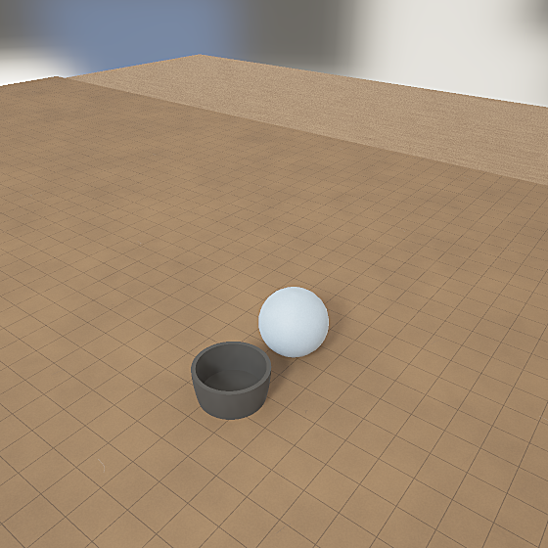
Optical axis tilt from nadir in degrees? 59
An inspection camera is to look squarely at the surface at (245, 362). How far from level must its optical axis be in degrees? 8
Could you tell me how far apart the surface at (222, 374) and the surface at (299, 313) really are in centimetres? 5.8
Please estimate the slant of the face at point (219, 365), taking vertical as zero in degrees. 9
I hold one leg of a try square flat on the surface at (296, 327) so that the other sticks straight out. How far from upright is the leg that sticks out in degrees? 62
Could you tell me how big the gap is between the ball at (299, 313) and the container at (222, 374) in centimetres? 1.0
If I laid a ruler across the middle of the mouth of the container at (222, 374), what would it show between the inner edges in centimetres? 3.9
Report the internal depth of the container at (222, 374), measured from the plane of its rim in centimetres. 1.8
